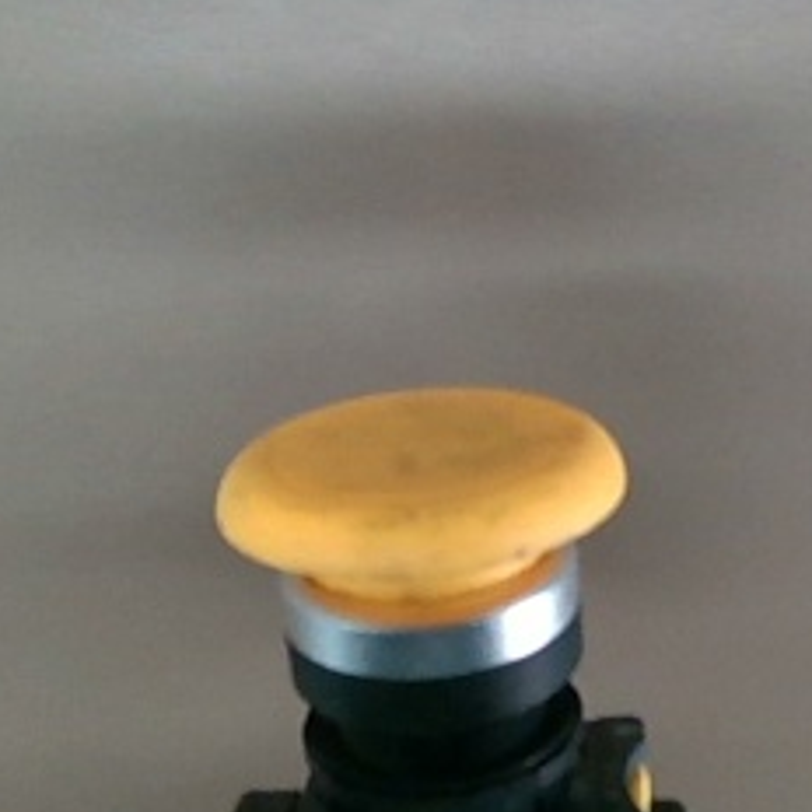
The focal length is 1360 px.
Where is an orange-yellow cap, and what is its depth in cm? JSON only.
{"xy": [414, 502], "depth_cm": 12.8}
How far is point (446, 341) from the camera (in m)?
0.333
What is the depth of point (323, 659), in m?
0.131
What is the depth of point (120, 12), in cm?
30.8
